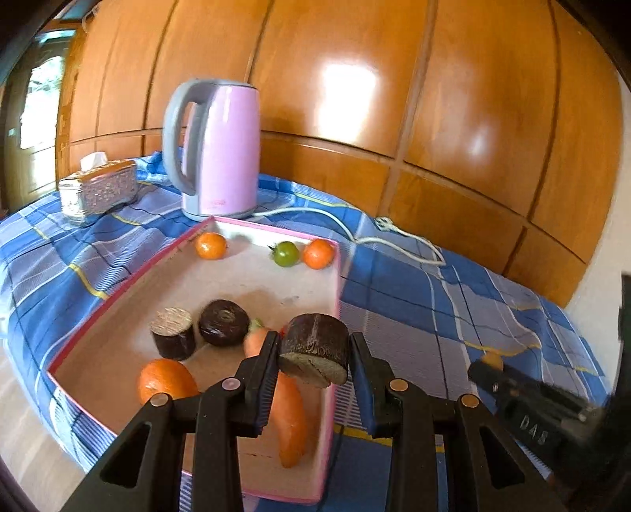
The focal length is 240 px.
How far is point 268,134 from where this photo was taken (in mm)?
499

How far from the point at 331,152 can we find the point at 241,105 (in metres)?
0.247

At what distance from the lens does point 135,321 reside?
0.168m

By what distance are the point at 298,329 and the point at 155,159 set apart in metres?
0.745

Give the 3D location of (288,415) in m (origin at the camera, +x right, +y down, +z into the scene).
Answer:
(-0.015, 0.083, 0.125)

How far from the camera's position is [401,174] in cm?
47.9

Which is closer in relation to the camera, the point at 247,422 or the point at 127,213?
the point at 247,422

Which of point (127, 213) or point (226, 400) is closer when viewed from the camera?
point (226, 400)

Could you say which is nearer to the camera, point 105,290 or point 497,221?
point 105,290

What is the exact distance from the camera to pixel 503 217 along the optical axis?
451 millimetres

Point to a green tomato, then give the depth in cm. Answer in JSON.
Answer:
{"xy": [286, 253], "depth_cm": 28.3}

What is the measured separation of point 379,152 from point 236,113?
31.4 cm

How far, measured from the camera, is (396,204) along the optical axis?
514 millimetres

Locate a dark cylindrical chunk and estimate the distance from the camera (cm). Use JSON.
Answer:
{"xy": [314, 353], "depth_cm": 9.4}

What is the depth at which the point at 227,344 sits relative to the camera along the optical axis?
6.75 inches

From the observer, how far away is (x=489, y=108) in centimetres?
33.7

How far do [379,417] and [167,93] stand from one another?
84.0cm

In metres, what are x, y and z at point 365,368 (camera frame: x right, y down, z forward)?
(0.020, 0.037, 0.087)

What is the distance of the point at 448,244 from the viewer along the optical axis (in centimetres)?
52.2
